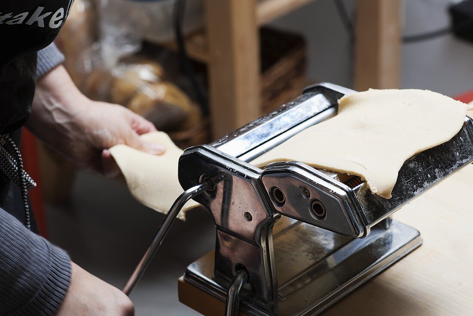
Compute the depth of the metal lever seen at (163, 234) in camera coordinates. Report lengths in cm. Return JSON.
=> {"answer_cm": 86.3}
